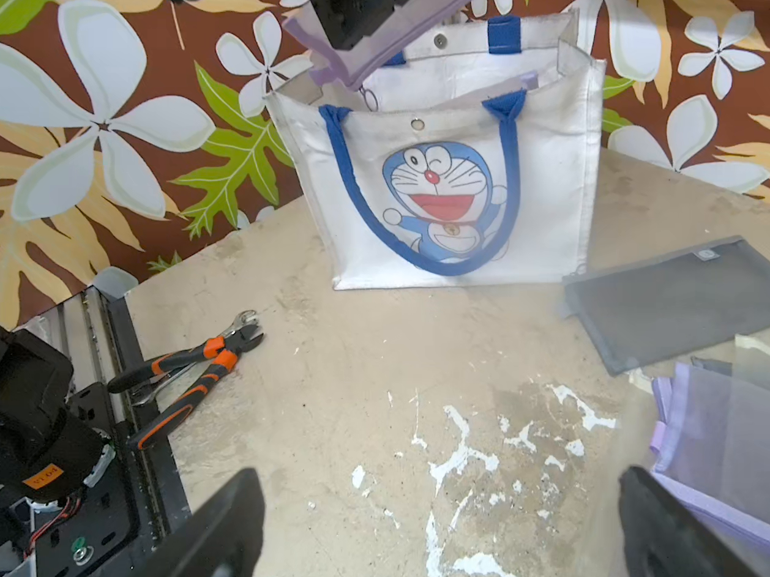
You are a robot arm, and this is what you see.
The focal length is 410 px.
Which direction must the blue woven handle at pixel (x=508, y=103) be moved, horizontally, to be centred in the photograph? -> left
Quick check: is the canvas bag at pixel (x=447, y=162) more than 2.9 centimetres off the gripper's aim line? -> no
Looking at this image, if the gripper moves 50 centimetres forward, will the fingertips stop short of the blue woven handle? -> no
